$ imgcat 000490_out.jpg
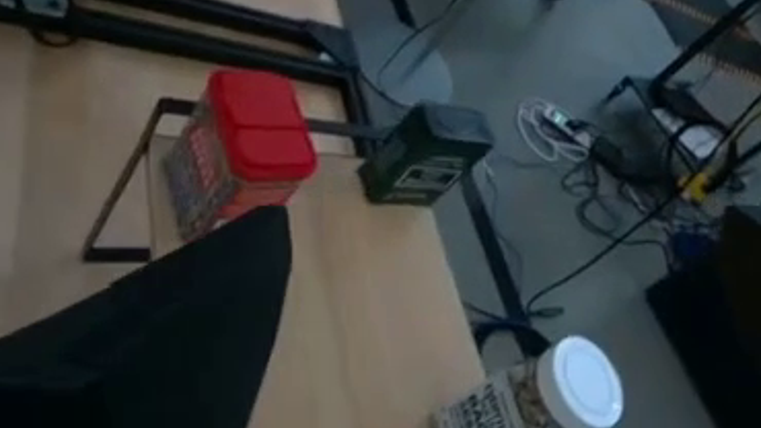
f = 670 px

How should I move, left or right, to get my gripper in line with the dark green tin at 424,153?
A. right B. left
B. left
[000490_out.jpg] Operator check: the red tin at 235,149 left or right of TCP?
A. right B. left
B. left
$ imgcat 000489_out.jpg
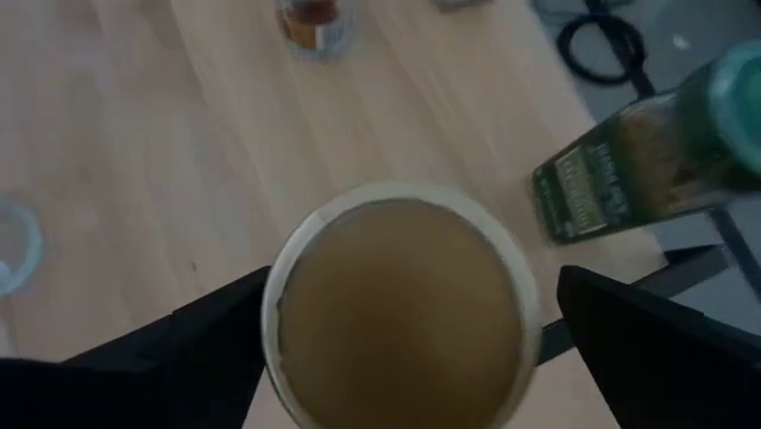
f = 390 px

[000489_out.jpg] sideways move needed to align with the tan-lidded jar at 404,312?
Left: 0.2 in.
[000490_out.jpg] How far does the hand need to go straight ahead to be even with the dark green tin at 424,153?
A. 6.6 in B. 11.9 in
B. 11.9 in
